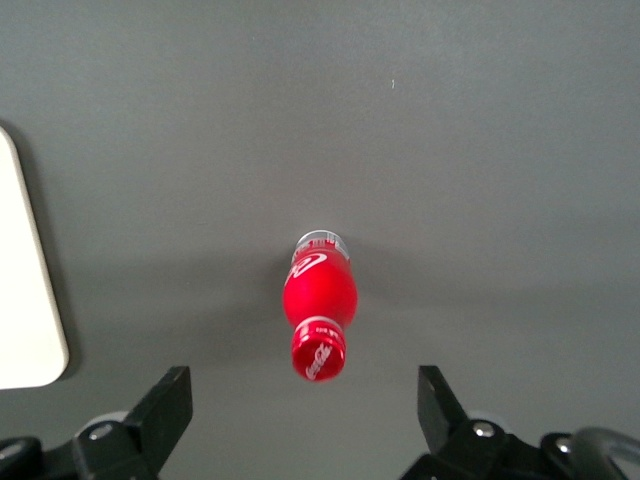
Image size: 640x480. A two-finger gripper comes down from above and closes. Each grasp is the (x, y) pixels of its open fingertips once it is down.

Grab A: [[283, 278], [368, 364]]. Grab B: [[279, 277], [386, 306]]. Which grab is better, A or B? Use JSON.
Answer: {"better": "A", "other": "slips"}

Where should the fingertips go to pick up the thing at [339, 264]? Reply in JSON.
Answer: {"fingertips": [[276, 311], [364, 315]]}

